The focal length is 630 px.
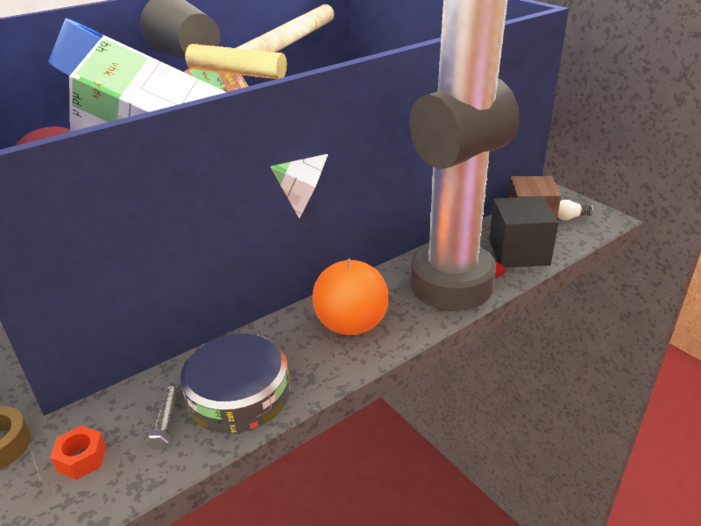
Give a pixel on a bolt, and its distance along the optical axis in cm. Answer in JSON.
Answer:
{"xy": [163, 421], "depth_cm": 48.9}

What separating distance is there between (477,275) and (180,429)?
0.295 metres

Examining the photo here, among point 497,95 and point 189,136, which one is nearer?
point 189,136

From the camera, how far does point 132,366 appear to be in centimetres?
54.2

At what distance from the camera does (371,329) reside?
0.568 m

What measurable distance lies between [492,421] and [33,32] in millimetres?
1123

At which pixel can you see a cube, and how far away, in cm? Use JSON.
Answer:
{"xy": [523, 231], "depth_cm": 63.5}

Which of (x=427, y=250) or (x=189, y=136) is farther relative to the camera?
(x=427, y=250)

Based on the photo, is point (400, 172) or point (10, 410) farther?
point (400, 172)

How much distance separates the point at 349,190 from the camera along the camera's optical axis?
1.960 ft

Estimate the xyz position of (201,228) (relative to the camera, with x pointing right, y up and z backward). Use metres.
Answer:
(-0.123, 0.029, -0.520)

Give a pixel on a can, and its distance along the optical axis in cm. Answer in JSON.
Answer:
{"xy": [236, 383], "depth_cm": 48.7}

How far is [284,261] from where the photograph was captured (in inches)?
23.23

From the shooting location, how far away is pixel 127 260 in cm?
49.3

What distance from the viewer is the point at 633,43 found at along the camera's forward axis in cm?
80.9

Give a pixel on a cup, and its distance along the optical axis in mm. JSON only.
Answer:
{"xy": [176, 27], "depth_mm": 711}

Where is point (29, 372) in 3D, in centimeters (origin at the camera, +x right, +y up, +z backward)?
(-24.9, -8.4, -48.7)

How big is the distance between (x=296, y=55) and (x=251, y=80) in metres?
0.081

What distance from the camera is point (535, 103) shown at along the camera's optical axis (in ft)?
2.307

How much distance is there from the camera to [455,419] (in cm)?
150.1

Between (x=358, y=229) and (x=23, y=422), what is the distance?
336 millimetres
